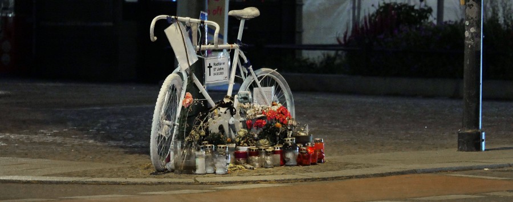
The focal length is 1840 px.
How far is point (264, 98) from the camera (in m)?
20.239
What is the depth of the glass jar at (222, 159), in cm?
1784.9
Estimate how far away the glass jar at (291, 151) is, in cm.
1892.6
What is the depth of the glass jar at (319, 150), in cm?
1945.7
